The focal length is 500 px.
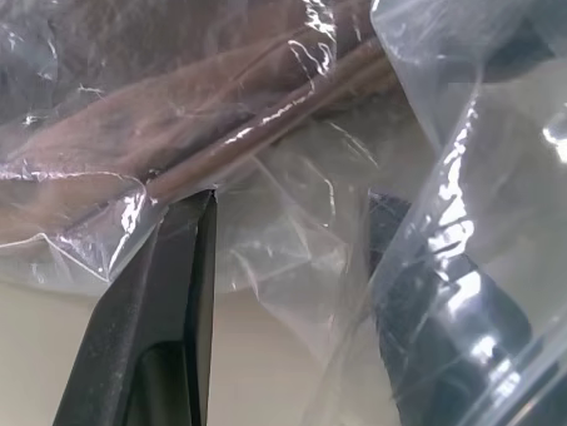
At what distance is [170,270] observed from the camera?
0.237 ft

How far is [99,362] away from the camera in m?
0.066

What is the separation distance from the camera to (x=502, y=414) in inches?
5.30

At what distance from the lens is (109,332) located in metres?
0.069

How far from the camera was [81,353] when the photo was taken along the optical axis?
69 mm
